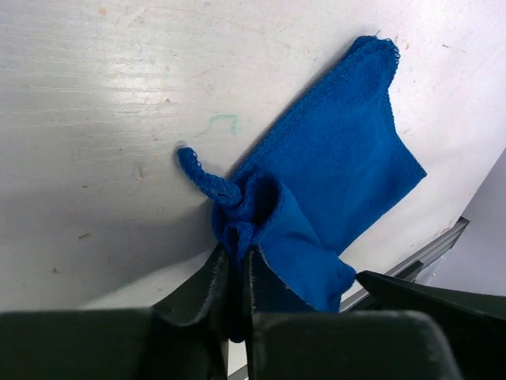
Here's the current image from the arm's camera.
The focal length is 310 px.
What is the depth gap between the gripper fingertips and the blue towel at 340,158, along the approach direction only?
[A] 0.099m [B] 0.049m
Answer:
B
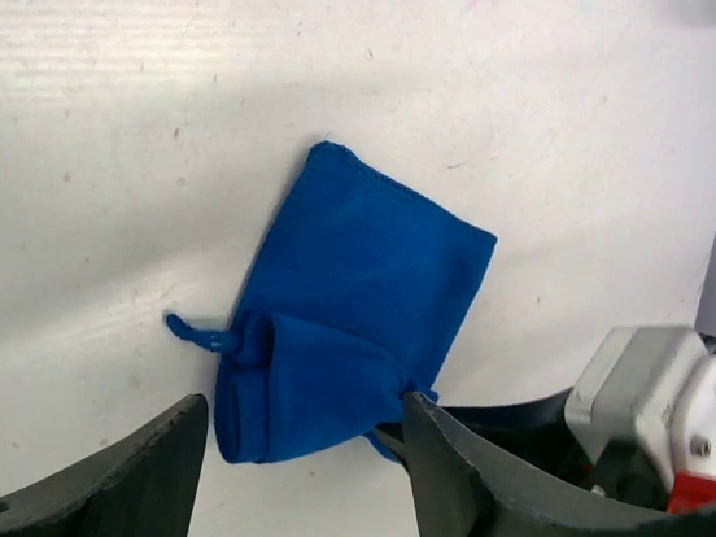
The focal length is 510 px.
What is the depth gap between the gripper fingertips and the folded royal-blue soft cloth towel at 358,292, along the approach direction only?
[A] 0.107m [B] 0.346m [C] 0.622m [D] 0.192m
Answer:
A
